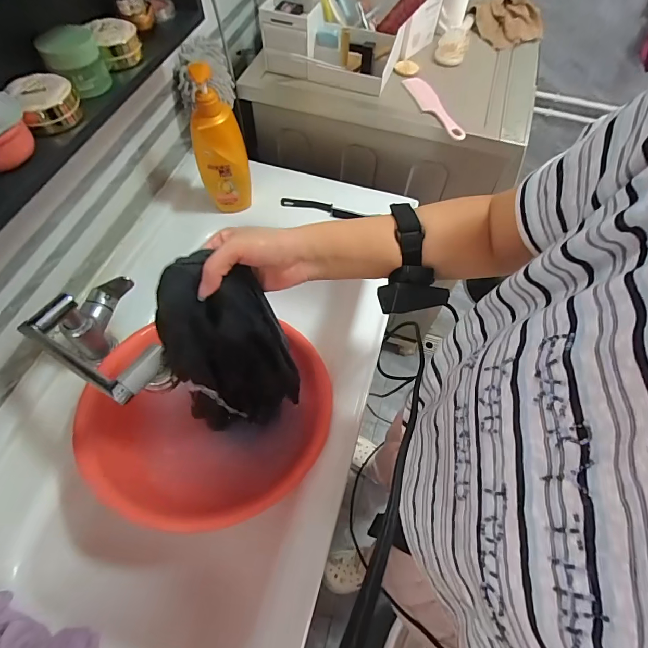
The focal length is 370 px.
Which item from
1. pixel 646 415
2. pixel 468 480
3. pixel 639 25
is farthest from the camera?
pixel 639 25

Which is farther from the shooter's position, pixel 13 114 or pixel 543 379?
pixel 13 114

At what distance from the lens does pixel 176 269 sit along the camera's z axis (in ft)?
1.111

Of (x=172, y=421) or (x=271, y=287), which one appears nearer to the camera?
(x=271, y=287)

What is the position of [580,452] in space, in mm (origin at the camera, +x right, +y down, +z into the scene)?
(128, 65, 186)

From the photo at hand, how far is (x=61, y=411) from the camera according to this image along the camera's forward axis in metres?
0.562

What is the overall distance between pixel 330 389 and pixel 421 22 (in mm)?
785

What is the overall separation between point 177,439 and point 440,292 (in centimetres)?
45.7

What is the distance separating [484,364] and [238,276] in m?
0.235

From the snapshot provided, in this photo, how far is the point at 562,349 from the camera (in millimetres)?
204

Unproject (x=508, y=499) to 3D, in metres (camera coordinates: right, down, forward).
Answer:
(0.104, 0.099, 0.211)

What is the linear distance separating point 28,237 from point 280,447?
48.4 centimetres

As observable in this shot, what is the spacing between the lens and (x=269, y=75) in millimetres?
778

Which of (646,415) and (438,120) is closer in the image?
(646,415)

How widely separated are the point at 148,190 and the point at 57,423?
0.437m

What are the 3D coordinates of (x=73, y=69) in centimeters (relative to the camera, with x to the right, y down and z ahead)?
(-29.1, -29.5, 43.0)

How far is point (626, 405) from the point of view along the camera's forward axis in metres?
0.171

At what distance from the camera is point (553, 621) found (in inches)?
6.87

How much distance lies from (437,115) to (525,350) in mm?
656

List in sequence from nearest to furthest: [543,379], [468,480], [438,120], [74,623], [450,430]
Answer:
[543,379], [468,480], [450,430], [74,623], [438,120]

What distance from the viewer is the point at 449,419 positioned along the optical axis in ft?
0.951

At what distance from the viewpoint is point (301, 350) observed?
637 millimetres

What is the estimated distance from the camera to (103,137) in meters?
0.580
